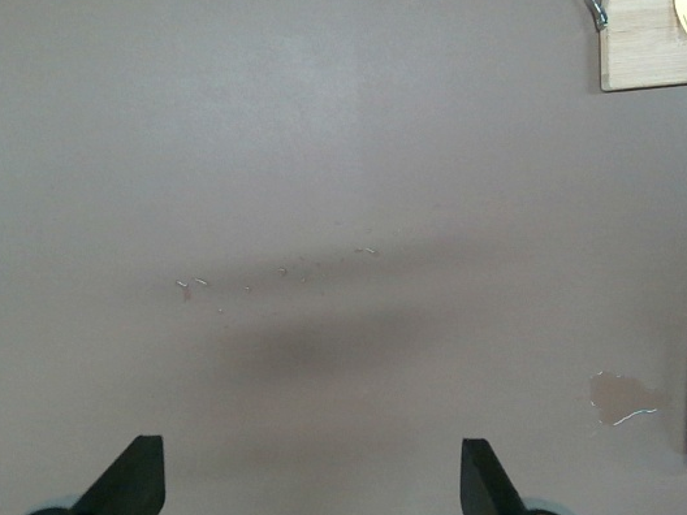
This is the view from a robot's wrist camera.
Tell me the distance from the viewpoint to point [596, 377]. Round it.
around 58 centimetres
Tell me the distance from the viewpoint to point [260, 111]. Round it.
around 51 centimetres
Tell me the distance from the viewpoint to point [18, 29]. Round it.
around 48 centimetres
